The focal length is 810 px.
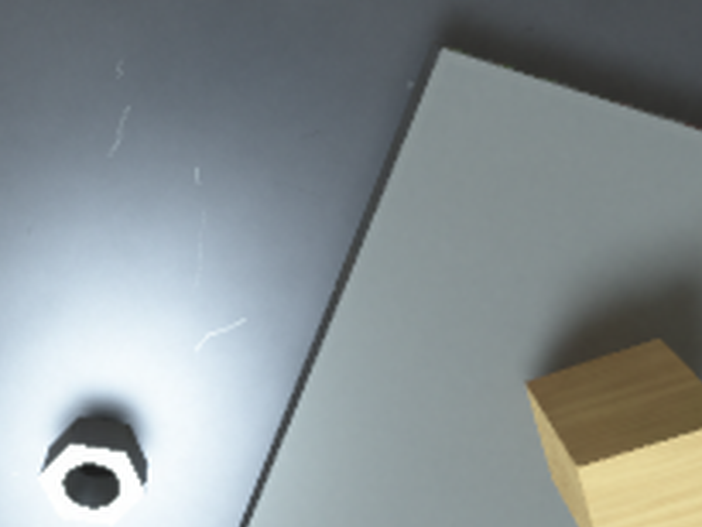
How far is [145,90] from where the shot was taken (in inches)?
9.16

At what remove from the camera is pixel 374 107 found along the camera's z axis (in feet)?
0.81

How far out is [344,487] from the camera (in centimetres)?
30.0

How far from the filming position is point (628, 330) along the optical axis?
0.945 ft

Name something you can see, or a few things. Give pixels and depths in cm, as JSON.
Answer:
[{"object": "block", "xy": [642, 456], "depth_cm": 25.1}, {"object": "tray", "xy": [553, 278], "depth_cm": 27.6}]

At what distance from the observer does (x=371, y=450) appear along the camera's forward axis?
0.29 m
